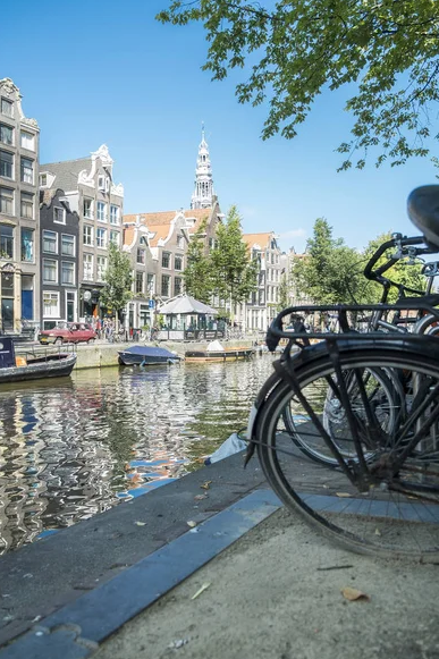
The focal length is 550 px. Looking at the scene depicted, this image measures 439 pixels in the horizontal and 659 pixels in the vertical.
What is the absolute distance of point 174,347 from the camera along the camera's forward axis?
3285 centimetres

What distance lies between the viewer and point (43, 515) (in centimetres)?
578

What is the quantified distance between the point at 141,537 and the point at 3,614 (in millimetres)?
743

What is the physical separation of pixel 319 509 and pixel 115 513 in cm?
112

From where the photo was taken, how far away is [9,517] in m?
5.68

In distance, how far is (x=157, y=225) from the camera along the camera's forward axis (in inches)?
1945

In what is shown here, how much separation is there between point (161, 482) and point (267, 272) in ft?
187

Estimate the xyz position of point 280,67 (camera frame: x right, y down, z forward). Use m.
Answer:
(0.81, -3.44, 7.27)

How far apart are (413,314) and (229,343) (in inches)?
1285

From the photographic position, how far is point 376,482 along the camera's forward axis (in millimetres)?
2000

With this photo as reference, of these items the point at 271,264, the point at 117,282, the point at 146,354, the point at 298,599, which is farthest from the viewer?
the point at 271,264

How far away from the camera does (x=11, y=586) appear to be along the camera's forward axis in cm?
206

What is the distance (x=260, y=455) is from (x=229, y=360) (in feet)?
97.6

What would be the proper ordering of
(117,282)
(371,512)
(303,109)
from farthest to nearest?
(117,282)
(303,109)
(371,512)

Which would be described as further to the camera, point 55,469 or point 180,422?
point 180,422

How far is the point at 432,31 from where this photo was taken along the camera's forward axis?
6671 millimetres

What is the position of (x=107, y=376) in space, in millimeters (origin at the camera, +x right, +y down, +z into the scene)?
(-4591, 1902, 22587)

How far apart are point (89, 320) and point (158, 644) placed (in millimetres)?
36435

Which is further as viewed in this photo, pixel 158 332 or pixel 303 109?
pixel 158 332

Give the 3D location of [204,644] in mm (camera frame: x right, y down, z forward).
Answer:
(-40, 857, 1498)

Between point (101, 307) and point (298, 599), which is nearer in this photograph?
point (298, 599)

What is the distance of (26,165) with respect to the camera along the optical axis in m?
32.6

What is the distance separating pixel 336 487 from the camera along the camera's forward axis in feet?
9.88
